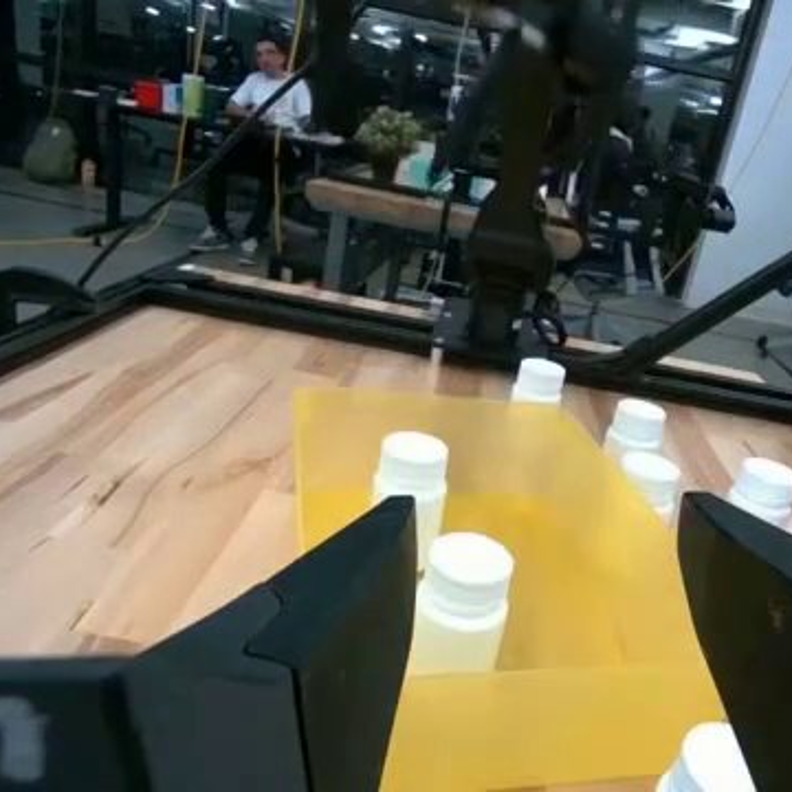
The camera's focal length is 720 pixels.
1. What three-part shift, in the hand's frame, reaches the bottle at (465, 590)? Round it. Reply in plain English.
1 inch to the left, 4 inches down and 6 inches forward to reach the bottle at (465, 590).
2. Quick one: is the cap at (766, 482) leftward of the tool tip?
No.
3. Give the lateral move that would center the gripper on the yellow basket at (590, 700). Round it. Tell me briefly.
1 inch to the right, approximately.
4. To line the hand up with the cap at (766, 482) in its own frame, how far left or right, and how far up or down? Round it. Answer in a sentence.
To line the gripper up with the cap at (766, 482) in its own frame, it should move 6 inches right and 6 inches down.
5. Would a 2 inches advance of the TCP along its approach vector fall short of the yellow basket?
Yes.
